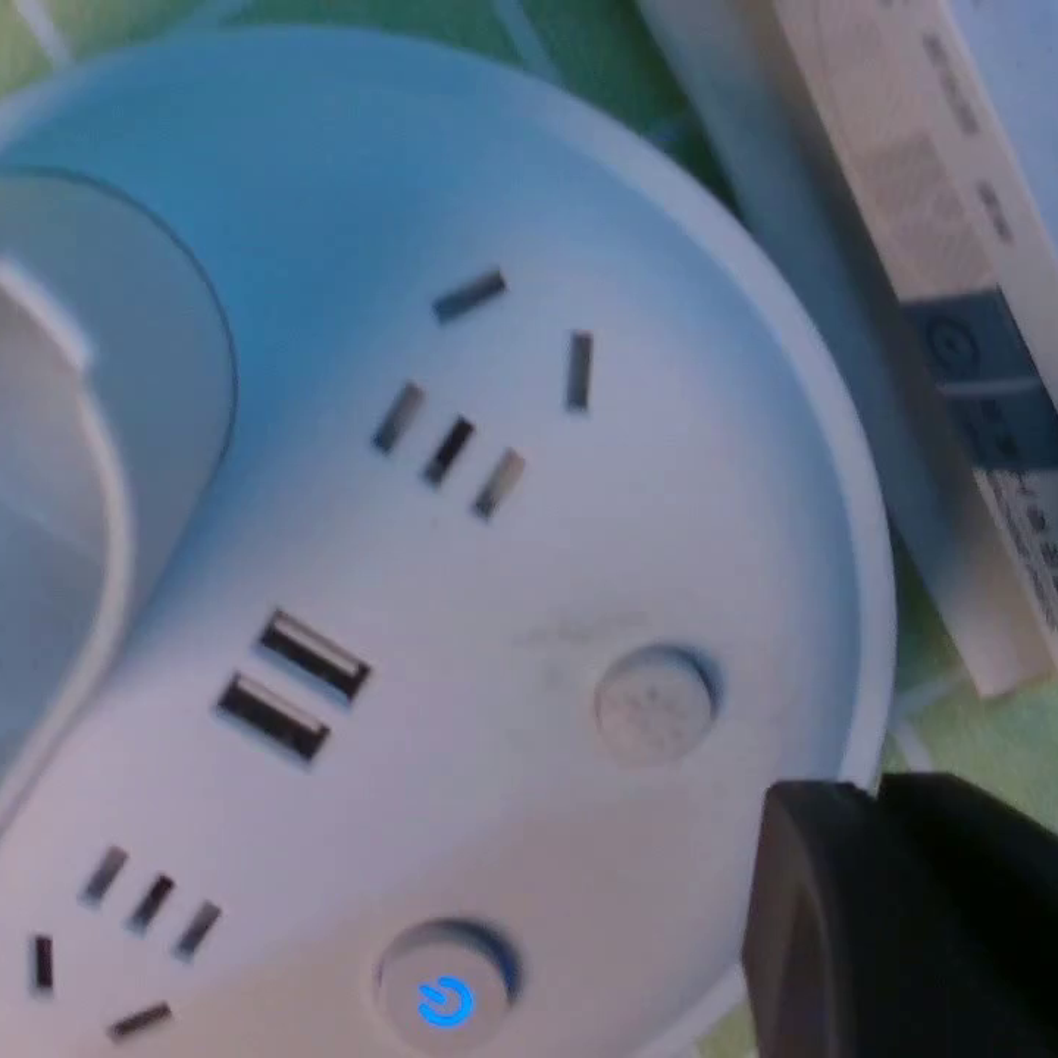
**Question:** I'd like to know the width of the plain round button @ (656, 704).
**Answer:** 1.2cm.

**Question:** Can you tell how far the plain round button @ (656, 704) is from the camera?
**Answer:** 14.3cm.

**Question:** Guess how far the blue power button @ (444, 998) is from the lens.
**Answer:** 15.5cm.

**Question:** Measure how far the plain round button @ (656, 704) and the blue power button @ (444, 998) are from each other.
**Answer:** 4.4cm.

